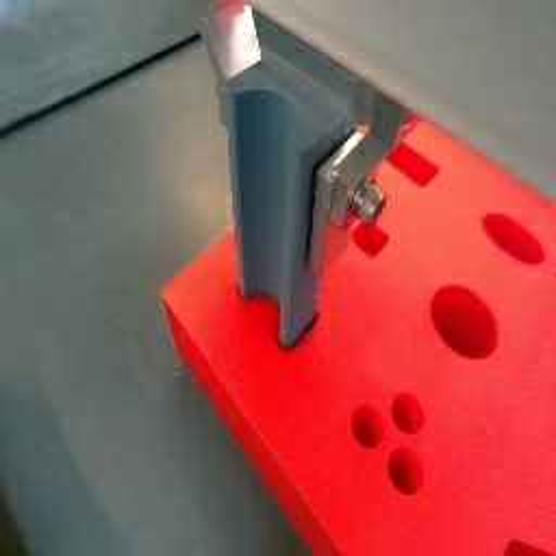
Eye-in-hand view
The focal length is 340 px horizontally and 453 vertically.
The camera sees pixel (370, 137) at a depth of 11 cm.
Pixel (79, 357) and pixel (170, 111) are 21 cm apart.
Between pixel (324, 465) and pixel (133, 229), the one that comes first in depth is pixel (324, 465).
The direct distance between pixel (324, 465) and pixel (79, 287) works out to 20 cm.
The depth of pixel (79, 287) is 24 cm.
